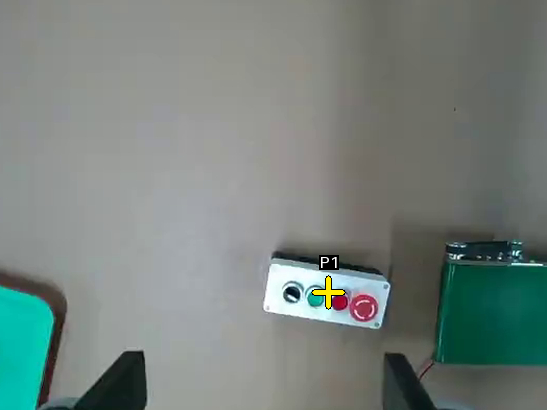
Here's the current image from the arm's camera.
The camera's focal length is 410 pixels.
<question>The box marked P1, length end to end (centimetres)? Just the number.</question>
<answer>17.1</answer>
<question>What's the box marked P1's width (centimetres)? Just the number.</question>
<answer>8.3</answer>
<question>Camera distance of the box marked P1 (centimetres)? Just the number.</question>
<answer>56.2</answer>
